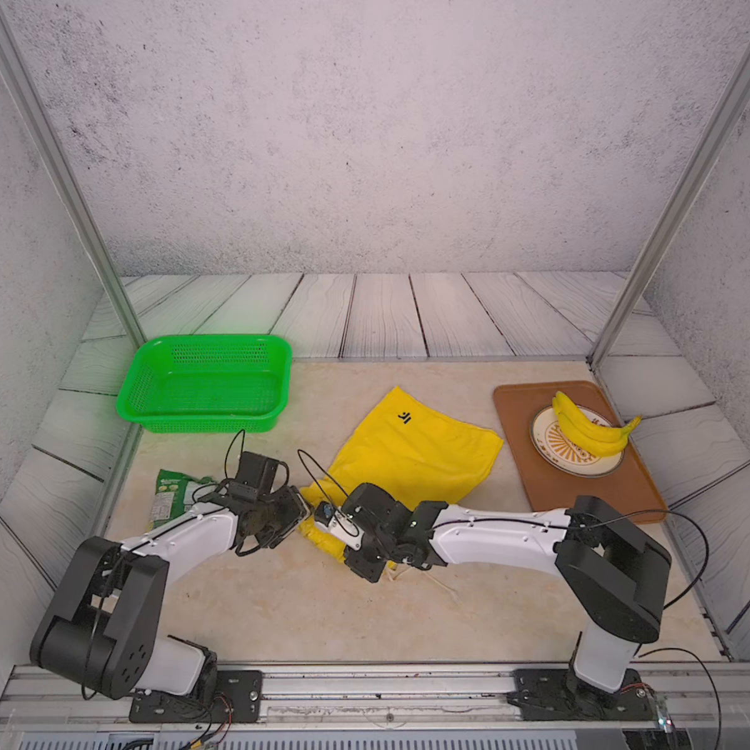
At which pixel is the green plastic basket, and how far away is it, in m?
(170, 384), 1.180 m
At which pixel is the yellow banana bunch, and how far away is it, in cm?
(610, 442), 100.6 cm
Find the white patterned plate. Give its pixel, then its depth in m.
(549, 439), 1.058 m
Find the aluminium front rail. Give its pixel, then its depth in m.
(685, 698), 0.754 m
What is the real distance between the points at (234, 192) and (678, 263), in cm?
91.4
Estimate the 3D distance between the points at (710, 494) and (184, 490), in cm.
102.2
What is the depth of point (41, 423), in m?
0.836
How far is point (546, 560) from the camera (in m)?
0.491
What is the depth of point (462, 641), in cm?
80.7
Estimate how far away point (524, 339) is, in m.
1.229
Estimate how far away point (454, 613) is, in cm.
83.5
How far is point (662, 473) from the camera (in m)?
0.996
